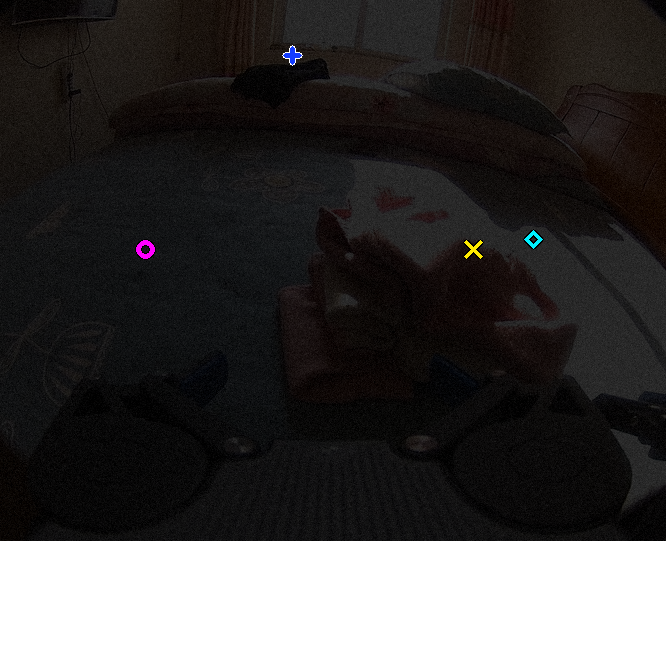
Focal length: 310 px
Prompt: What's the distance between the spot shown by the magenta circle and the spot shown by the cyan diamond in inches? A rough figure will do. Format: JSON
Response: {"answer_in": 26}

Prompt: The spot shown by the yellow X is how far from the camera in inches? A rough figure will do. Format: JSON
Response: {"answer_in": 9}

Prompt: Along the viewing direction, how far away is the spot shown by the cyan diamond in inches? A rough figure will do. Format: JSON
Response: {"answer_in": 20}

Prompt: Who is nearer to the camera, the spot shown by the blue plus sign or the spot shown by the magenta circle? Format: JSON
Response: {"answer": "spot shown by the magenta circle"}

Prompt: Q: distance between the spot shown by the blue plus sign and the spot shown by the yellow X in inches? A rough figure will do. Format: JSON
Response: {"answer_in": 100}

